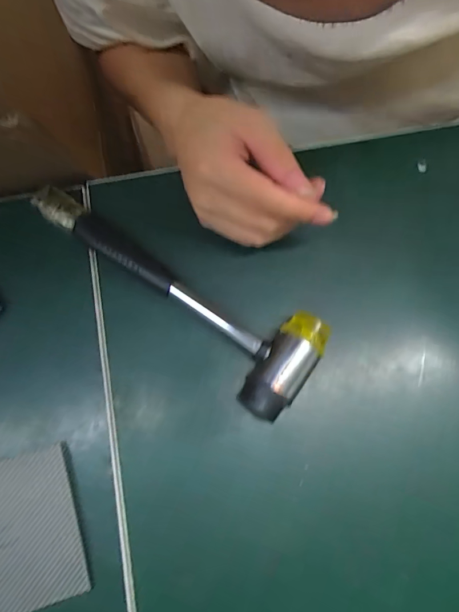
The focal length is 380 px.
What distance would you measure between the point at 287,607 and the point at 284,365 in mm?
172

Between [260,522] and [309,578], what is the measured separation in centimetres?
5.2

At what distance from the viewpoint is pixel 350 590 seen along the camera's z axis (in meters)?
0.283

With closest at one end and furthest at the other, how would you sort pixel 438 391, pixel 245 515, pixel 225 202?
pixel 225 202
pixel 245 515
pixel 438 391

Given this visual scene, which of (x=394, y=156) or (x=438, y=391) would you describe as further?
(x=394, y=156)

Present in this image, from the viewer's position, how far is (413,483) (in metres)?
0.331

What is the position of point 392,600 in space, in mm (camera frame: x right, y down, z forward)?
(119, 214, 279)

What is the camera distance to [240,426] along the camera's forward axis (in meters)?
0.315

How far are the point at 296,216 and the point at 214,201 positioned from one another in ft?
0.182

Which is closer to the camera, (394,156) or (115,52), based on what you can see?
(115,52)

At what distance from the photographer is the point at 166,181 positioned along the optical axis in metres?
0.360

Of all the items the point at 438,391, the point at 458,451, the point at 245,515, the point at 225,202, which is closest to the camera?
the point at 225,202

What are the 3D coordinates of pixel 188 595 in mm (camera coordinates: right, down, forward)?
(-28, 199, 264)

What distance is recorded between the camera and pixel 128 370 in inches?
11.57

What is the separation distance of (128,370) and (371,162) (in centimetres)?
35.7

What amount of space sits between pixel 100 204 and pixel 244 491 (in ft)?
0.866

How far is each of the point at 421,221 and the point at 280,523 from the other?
0.347m

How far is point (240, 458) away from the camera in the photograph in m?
0.308

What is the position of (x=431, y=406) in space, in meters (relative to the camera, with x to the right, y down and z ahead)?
(0.198, 0.098, 0.377)

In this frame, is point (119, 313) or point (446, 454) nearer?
point (119, 313)

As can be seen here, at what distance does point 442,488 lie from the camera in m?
0.327

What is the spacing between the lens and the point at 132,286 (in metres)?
0.309

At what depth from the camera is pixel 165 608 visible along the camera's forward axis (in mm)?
259
